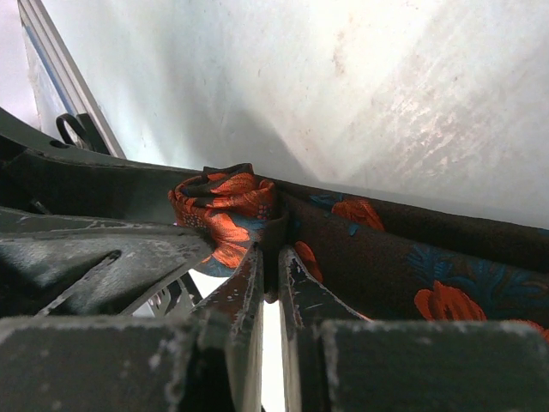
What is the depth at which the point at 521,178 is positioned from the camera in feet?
0.27

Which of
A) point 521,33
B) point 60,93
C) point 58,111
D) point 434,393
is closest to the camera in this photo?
point 434,393

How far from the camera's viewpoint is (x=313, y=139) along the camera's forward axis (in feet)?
0.43

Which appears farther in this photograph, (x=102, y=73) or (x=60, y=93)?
(x=60, y=93)

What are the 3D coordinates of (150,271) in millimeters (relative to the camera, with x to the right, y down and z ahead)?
(-50, 26, 147)

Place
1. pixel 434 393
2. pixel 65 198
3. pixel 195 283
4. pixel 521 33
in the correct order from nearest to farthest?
1. pixel 434 393
2. pixel 521 33
3. pixel 65 198
4. pixel 195 283

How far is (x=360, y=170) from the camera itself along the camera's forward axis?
11.9 cm

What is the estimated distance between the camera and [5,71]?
503 millimetres

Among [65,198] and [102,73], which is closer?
[65,198]

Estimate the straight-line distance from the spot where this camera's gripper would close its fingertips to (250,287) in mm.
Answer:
53

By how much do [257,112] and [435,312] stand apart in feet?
0.32

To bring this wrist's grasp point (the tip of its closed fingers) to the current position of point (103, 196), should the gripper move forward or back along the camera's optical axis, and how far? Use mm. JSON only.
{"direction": "forward", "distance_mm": 31}

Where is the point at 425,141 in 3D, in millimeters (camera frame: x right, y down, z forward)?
(40, -17, 98)

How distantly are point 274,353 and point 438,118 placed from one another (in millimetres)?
161

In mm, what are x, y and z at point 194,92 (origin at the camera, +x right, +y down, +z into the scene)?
(-40, -57, 185)

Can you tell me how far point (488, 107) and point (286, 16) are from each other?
0.07 m

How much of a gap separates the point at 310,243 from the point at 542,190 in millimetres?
71

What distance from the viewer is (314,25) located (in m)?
0.11

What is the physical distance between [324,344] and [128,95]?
25.9cm

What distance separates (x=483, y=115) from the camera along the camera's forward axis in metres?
0.09

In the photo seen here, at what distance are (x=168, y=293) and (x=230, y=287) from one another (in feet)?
0.75

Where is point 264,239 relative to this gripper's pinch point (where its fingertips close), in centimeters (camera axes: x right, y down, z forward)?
(-0.2, -0.6, -1.6)

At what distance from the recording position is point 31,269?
139 millimetres

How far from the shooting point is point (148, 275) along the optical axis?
14.8 centimetres

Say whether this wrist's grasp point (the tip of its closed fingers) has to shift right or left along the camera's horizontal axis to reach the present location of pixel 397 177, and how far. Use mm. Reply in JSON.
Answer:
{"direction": "right", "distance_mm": 37}

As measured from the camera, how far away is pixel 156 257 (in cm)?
14.3

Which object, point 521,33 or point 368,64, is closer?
point 521,33
